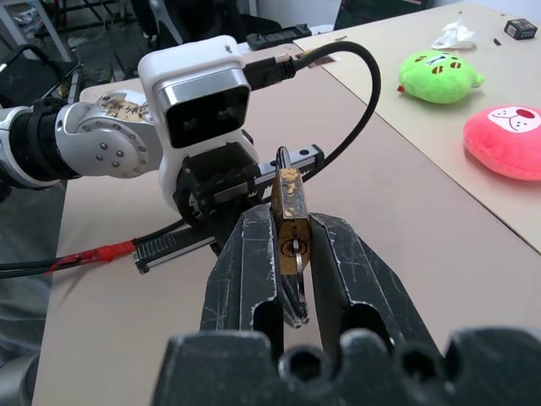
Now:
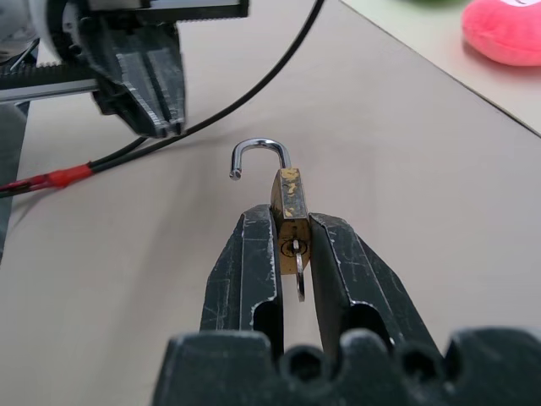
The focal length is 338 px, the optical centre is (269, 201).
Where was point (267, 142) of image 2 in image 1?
hidden
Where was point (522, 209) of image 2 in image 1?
[523, 319]
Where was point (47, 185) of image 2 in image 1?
[95, 260]
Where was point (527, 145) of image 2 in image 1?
[523, 255]
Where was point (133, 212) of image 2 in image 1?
[175, 293]
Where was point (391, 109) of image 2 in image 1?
[405, 209]
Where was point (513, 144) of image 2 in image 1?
[512, 253]
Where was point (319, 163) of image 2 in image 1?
hidden
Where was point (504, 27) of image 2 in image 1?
[500, 148]
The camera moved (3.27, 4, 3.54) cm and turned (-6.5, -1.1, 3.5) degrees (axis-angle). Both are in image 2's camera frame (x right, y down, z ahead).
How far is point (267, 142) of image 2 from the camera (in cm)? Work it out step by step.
In image 1: hidden, so can't triangulate
Depth by eye ≈ 14.5 cm
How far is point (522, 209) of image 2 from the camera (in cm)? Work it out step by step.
In image 1: (523, 319)
Lens distortion: small
With the camera's turn undone = (523, 319) rotated by (6.5, 1.1, -3.5) degrees = (531, 263)
Parallax in y = 263 − 209 = 54 px
Pixels from centre = 263 − 201 = 62 px
Depth = (focal length × move down − pixels from centre × move ahead) / parallax = (338 × 4 − 62 × 3.54) / 54 = (1352 − 219.48) / 54 = 1132.52 / 54 = 21.0 cm
